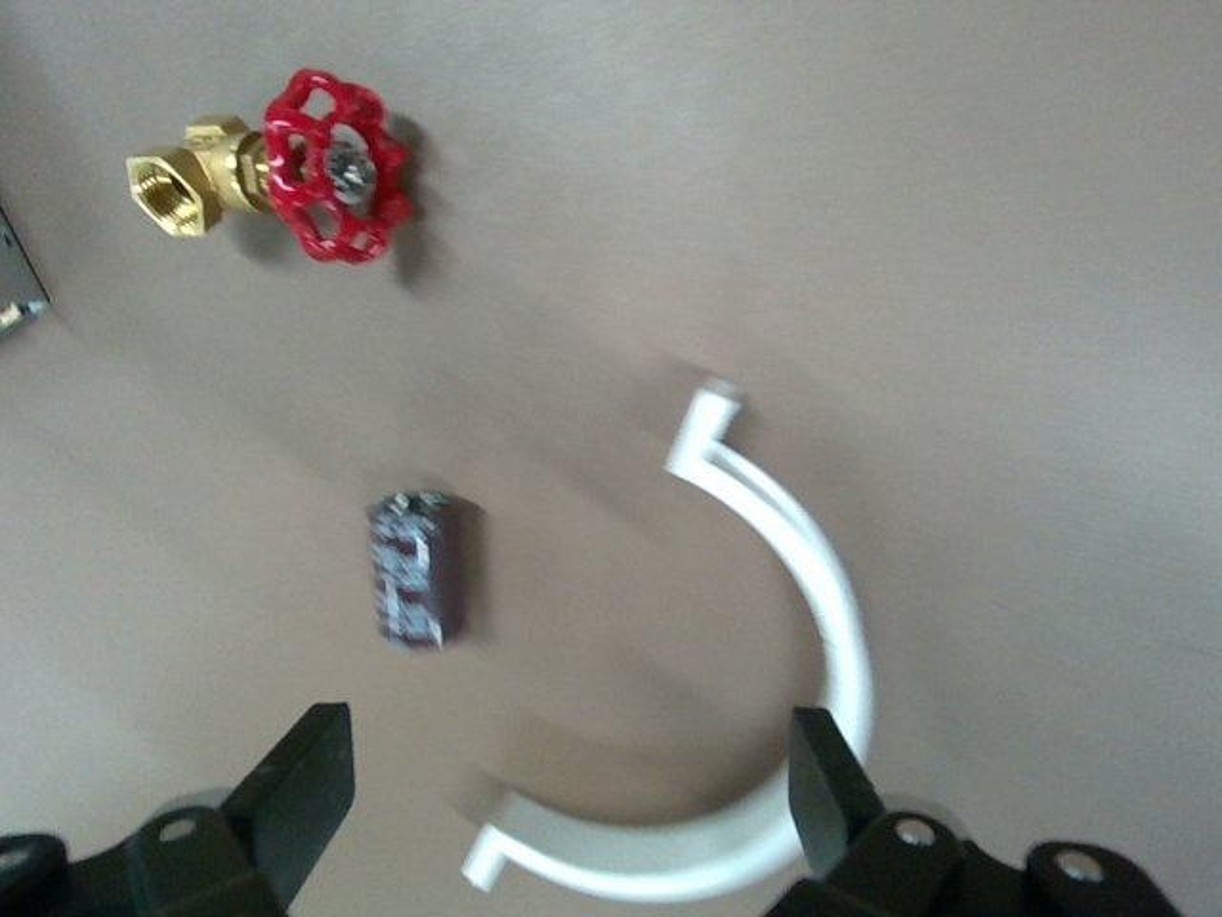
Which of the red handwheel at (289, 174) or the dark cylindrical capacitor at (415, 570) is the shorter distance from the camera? the red handwheel
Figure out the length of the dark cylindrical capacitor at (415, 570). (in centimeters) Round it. 5 centimeters, roughly.
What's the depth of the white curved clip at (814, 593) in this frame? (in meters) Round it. Maybe 0.21 meters.
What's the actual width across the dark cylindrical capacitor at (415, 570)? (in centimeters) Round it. 3 centimeters
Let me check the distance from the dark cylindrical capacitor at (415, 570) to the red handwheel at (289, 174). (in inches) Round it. 5 inches
